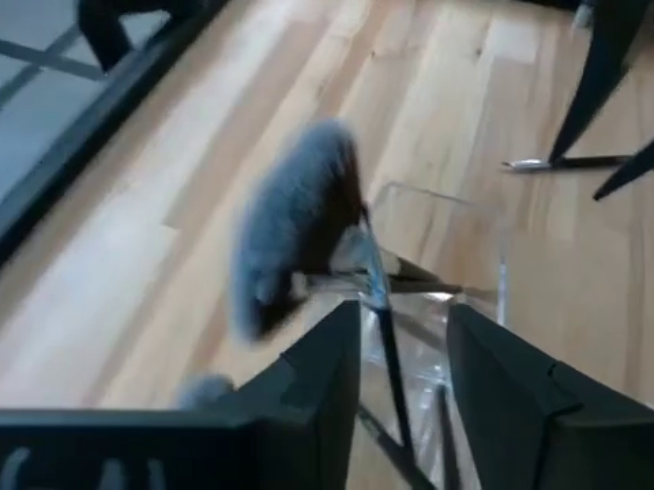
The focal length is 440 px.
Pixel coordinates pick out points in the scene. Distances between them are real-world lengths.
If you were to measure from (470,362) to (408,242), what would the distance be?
0.618 ft

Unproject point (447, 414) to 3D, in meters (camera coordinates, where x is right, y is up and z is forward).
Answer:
(0.061, -0.085, 0.216)

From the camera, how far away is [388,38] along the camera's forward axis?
1.235 ft

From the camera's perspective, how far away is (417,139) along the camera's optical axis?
315 mm

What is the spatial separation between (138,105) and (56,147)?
2.62 inches

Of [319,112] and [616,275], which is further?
[319,112]

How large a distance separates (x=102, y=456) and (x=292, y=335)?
0.21m

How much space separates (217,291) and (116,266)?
0.213 feet

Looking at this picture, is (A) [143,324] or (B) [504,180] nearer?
(A) [143,324]

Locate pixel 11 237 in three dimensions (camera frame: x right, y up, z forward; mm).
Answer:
(-186, 4, 280)

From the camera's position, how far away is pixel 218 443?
3.5 cm

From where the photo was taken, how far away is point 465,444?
8.19 inches

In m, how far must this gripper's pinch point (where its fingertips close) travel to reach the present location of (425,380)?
0.13

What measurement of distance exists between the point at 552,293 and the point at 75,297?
275mm

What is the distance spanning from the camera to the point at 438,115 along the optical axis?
32.7cm

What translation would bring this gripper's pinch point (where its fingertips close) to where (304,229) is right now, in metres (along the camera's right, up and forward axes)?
(-0.027, 0.025, 0.018)

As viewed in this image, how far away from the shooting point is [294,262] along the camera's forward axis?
12.6 centimetres

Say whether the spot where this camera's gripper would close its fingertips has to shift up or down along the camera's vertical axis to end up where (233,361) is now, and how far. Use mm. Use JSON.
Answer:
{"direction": "down", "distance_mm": 42}

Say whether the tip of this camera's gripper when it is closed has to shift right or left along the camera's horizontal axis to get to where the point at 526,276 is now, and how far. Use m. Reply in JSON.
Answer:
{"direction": "right", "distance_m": 0.098}

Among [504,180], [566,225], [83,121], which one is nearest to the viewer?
[566,225]

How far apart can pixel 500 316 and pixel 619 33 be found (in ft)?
0.49

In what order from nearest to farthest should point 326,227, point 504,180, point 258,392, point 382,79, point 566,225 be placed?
point 258,392 < point 326,227 < point 566,225 < point 504,180 < point 382,79

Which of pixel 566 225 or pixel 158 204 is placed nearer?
pixel 566 225

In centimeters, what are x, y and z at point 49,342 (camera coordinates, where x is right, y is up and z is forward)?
(-14.9, -5.3, 25.2)

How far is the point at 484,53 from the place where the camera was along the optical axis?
36.1 cm

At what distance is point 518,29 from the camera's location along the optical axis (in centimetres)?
37.7

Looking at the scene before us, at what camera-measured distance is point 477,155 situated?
304mm
